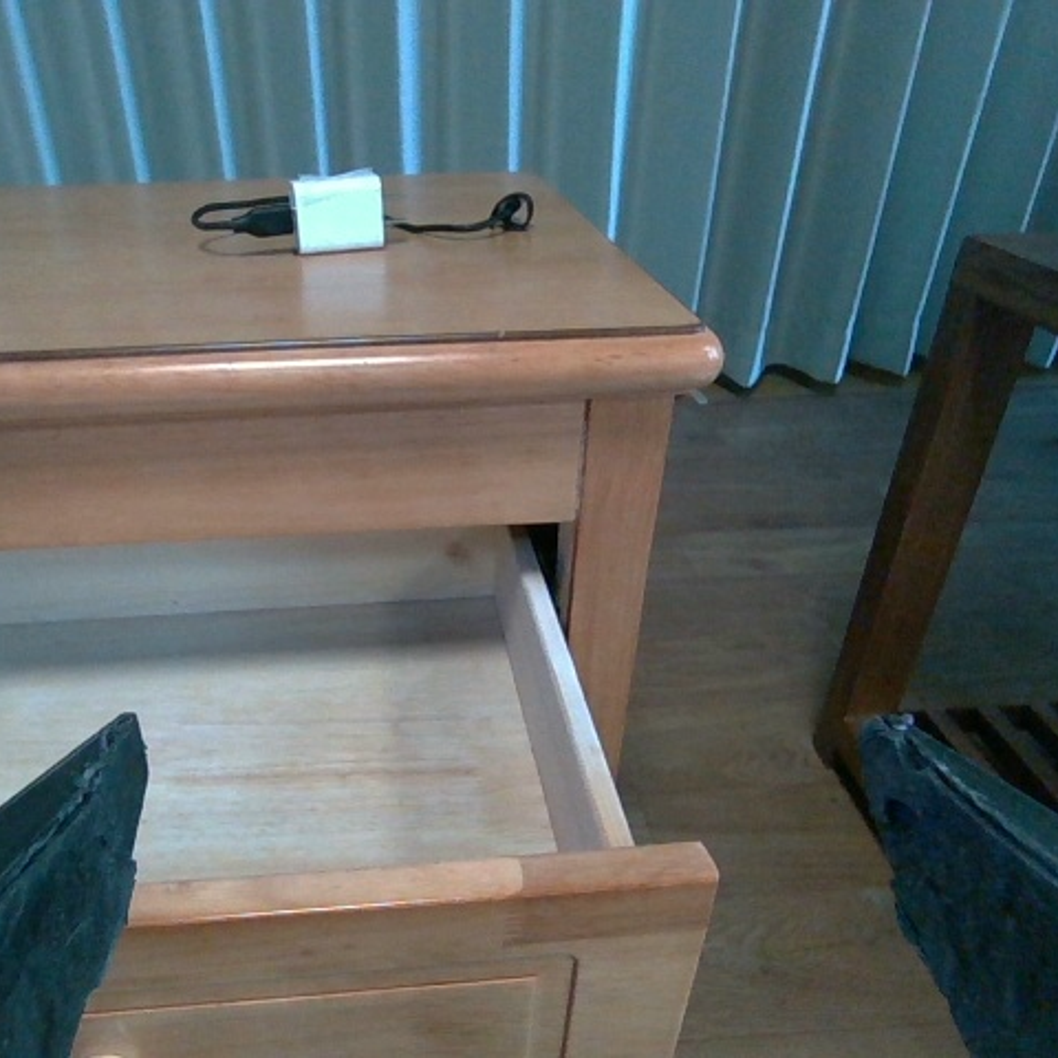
Q1. Depth check: which is nearer the camera, the drawer or the table leg located at <981, 340>?
A1. The closer one is the drawer.

Q2. Judging by the image, how wide do you think the table leg located at <981, 340> is in cm? No need to be exact.
A2. Somewhere near 6 centimeters.

